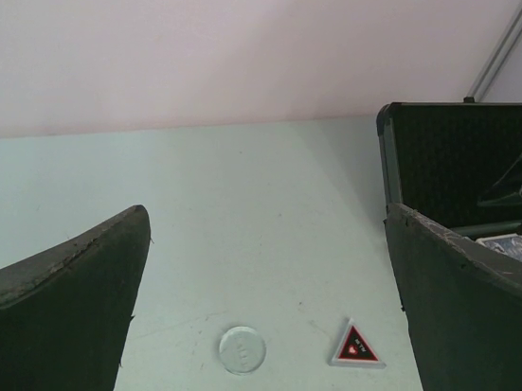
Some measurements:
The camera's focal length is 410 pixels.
Prompt: my fingertips and the triangular button seen at 353,355, less than 20 cm apart?
Response: No

